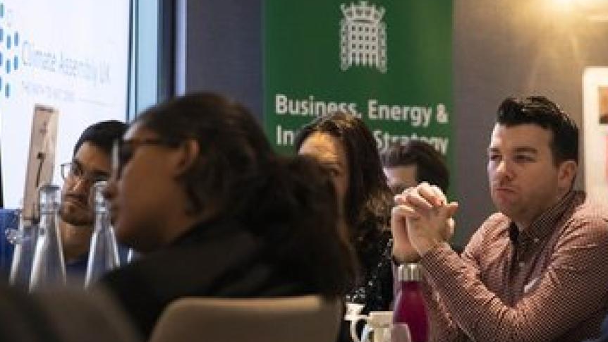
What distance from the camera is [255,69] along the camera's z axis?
23.9ft

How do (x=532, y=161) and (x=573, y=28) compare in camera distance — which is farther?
(x=573, y=28)

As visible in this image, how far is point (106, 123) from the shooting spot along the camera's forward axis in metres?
4.39

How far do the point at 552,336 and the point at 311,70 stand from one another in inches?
134

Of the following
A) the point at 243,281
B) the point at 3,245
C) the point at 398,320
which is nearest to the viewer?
the point at 243,281

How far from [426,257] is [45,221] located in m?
1.00

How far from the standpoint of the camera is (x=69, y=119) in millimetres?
6590

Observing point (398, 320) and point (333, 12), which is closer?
point (398, 320)

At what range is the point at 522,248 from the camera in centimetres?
427

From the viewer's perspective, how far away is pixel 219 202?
251 cm

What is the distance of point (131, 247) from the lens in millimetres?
2536

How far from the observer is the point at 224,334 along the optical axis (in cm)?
223

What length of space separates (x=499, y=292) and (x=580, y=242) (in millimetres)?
485

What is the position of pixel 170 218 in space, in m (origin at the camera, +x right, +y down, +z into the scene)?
(-0.20, 0.07, 2.52)

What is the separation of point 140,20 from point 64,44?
2.63 ft

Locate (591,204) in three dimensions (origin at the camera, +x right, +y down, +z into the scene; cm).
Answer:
(72, 9, 417)

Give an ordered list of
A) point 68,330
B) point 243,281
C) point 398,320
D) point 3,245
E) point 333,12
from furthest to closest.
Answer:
point 333,12, point 3,245, point 398,320, point 243,281, point 68,330

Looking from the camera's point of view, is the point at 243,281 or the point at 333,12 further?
the point at 333,12

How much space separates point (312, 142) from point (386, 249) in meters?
0.43

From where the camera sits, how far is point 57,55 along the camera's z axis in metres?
6.50

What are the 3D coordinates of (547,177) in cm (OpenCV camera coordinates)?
(62, 2, 422)

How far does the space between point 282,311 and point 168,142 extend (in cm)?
38

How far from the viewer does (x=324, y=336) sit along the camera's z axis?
96.2 inches
